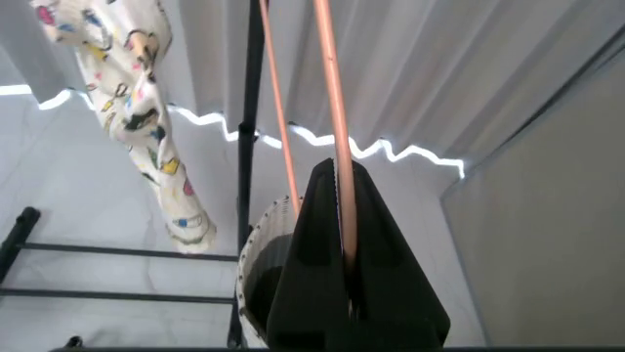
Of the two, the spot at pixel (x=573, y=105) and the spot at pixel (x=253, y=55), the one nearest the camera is the spot at pixel (x=253, y=55).
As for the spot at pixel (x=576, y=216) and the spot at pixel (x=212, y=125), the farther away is the spot at pixel (x=212, y=125).
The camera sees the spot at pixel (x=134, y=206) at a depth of 1.143 m.
